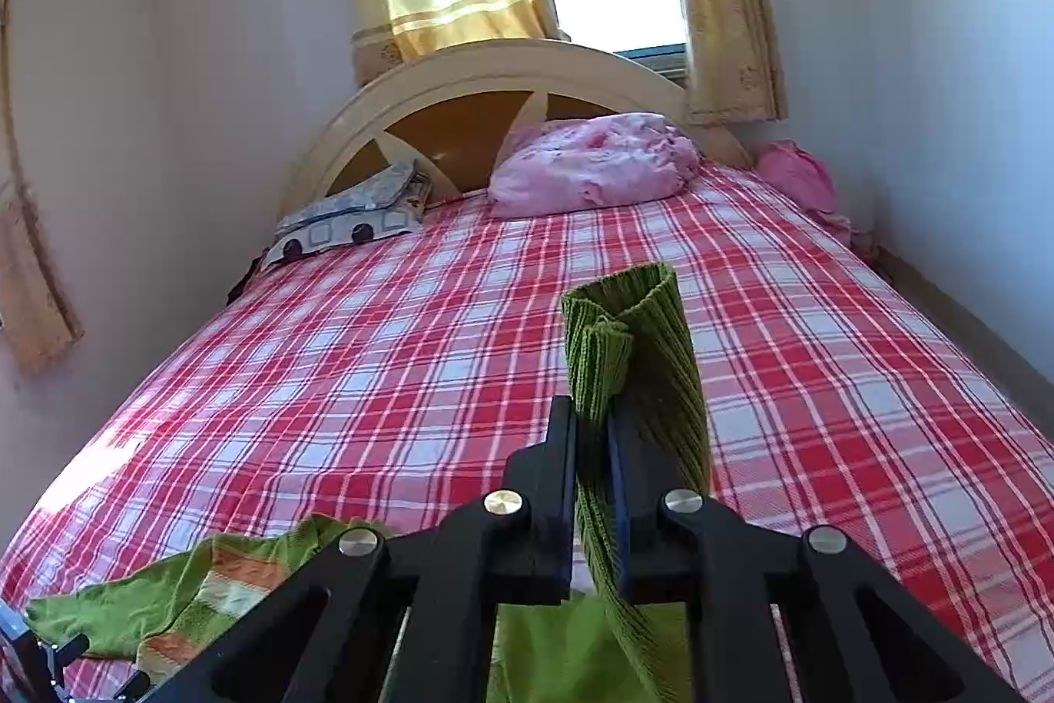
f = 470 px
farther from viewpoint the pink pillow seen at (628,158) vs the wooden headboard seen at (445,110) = wooden headboard
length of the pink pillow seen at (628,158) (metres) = 0.60
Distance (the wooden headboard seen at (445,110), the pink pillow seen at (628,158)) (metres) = 0.74
